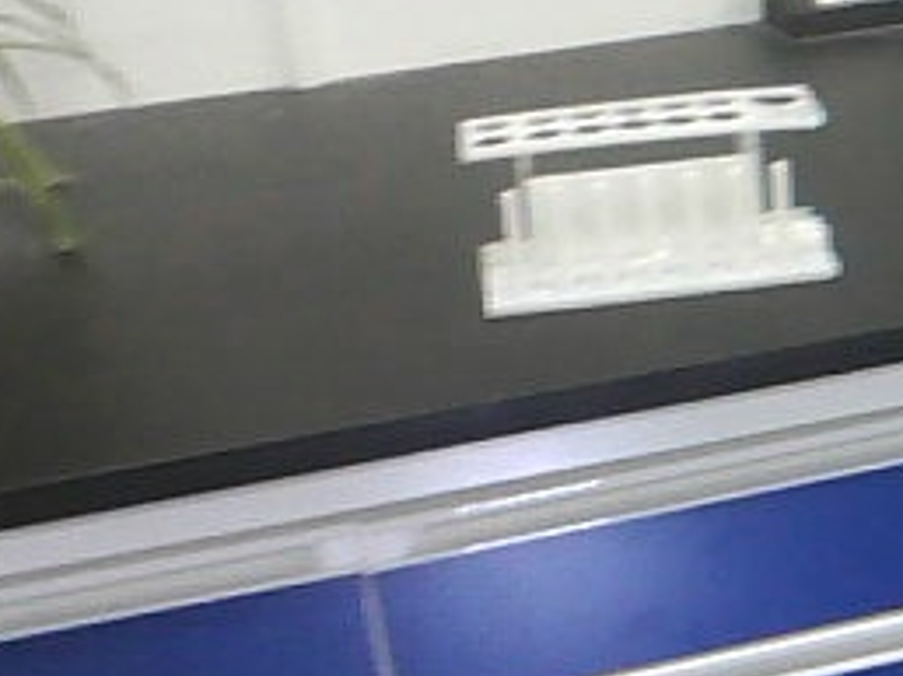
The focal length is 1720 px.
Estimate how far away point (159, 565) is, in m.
0.96
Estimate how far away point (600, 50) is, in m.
1.57
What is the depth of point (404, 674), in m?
1.03
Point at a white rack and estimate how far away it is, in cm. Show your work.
Position in the image: (687, 225)
Endpoints: (636, 98), (658, 296)
Span in the image = √((658 − 636)² + (296 − 98)²) = 199 px
Real span ≈ 12.5 cm
Distance from the camera = focal length × real span ÷ span in the image = 1720 × 12.5 ÷ 199 = 108.0 cm
